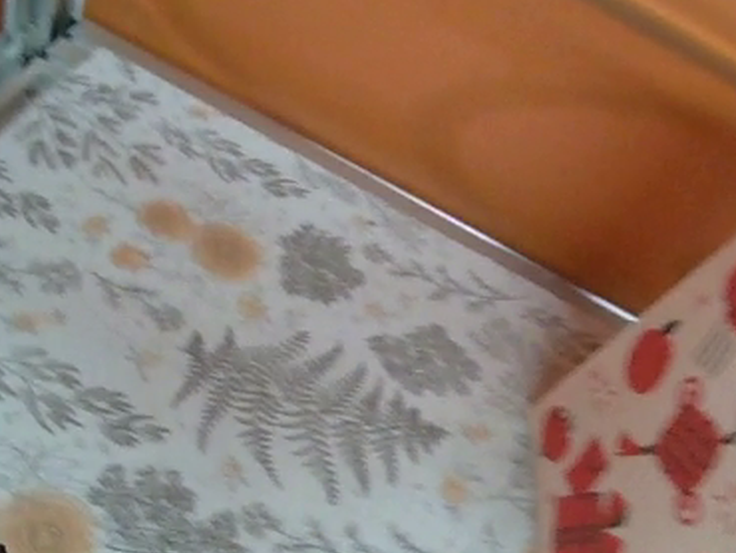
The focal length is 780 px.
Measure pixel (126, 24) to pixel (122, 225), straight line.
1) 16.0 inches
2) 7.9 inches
2
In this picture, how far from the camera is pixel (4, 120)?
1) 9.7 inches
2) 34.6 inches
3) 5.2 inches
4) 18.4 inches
4
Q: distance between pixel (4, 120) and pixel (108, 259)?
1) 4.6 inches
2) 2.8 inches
1
